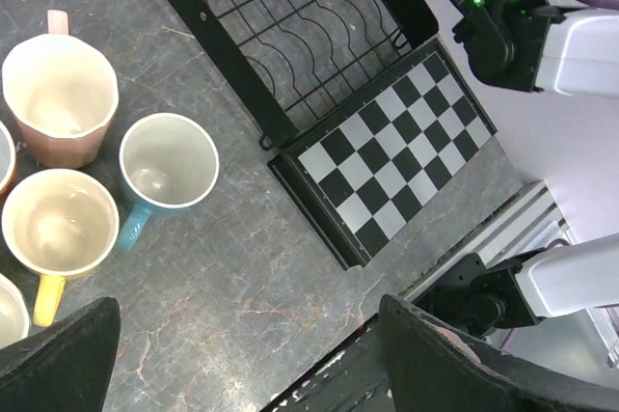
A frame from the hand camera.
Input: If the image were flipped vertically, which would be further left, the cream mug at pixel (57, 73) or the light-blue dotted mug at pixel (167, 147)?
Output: the cream mug
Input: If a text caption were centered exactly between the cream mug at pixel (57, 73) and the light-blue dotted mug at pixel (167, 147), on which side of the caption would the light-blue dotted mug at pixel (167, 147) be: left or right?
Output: right
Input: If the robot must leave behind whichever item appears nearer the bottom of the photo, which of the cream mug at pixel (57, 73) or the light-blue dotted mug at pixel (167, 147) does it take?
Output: the cream mug
